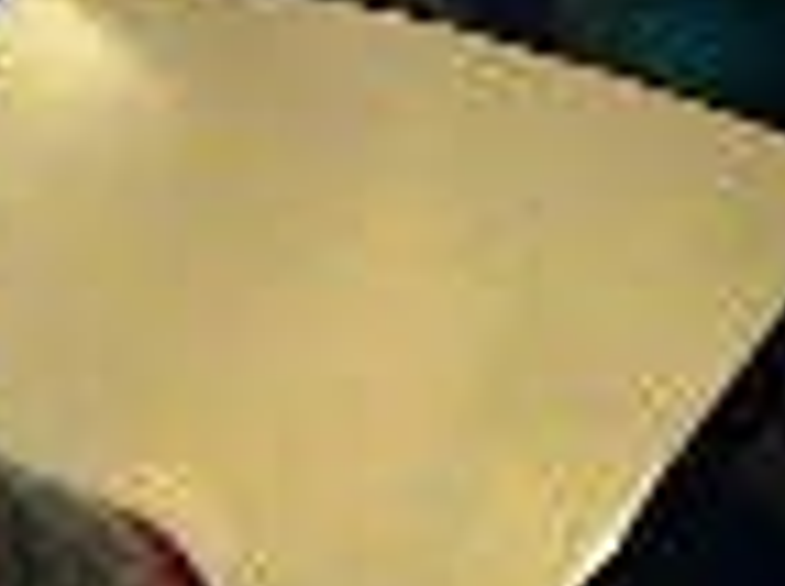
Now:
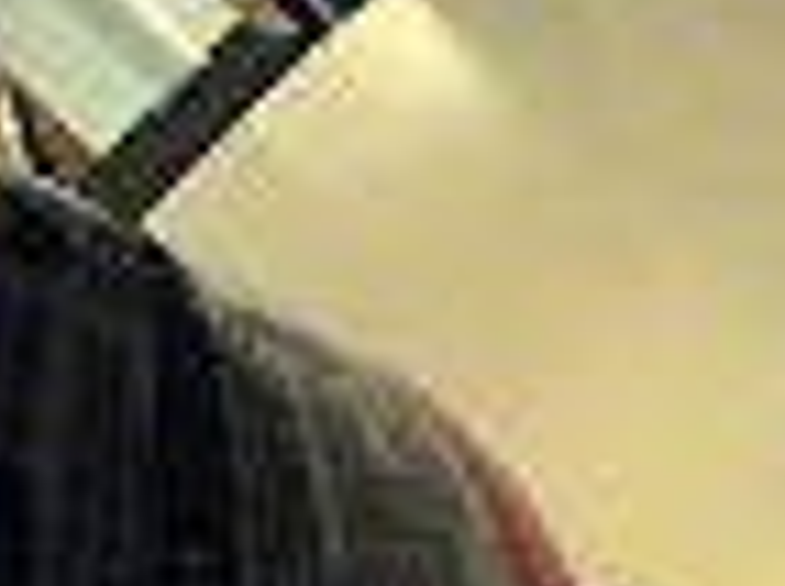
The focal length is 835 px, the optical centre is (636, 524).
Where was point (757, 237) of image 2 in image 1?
[86, 224]
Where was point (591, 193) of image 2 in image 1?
[31, 213]
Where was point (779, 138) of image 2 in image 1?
[109, 158]
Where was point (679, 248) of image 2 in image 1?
[58, 239]
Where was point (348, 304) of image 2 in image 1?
out of view
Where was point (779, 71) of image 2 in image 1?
[121, 111]
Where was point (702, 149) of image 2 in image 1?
[78, 173]
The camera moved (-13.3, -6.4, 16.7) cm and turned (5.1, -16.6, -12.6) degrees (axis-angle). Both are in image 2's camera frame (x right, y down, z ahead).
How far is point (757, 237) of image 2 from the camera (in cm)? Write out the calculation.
In image 1: (86, 224)
Lens distortion: too large to triangulate
Estimated depth ≈ 19.1 cm
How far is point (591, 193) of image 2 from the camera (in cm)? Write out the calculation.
In image 1: (31, 213)
Lens distortion: too large to triangulate
Estimated depth ≈ 24.0 cm
